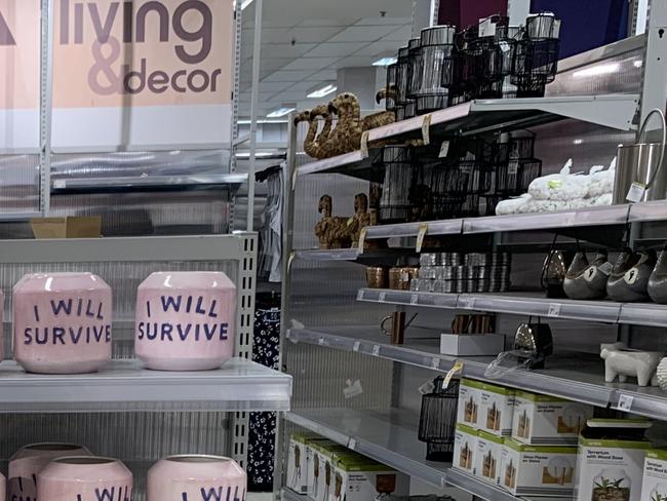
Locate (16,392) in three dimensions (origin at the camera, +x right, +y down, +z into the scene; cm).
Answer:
(-38, 17, 108)

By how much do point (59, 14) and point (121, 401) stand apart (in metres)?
2.87

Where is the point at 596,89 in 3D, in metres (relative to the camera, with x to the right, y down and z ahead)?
(0.91, -0.56, 3.11)

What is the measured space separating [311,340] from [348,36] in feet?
19.3

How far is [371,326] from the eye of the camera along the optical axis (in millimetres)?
4480

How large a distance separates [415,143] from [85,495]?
2713mm

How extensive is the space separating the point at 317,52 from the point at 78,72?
6.84 metres

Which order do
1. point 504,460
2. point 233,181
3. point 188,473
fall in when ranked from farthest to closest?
point 233,181 > point 504,460 > point 188,473

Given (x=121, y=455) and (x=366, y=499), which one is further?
(x=366, y=499)

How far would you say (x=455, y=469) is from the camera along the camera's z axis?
292 centimetres

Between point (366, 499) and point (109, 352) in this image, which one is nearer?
point (109, 352)

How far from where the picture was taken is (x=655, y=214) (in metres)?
1.99

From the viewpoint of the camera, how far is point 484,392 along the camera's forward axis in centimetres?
278

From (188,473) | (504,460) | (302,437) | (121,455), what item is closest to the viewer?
(188,473)

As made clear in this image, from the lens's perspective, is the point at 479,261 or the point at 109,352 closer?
the point at 109,352

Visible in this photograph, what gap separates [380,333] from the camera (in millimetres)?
4055

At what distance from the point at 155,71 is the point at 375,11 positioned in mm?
5257

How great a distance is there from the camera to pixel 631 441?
2.19 meters

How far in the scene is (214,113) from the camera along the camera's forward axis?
3369 millimetres

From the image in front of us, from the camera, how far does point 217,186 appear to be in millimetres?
3918

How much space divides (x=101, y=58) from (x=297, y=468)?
217 cm

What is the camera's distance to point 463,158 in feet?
11.5

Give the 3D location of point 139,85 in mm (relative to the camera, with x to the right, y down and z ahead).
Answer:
(-782, -662, 3604)
